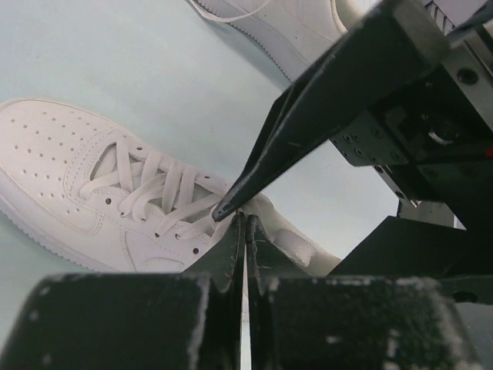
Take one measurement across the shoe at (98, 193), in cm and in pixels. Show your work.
Real span ≈ 10.4 cm
Opposite edges: (65, 258), (131, 133)
Span in the image = sqrt((131 - 65)^2 + (258 - 133)^2) = 141 px
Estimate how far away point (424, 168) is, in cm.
12.5
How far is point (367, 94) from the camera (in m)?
0.093
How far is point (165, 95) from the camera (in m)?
0.301
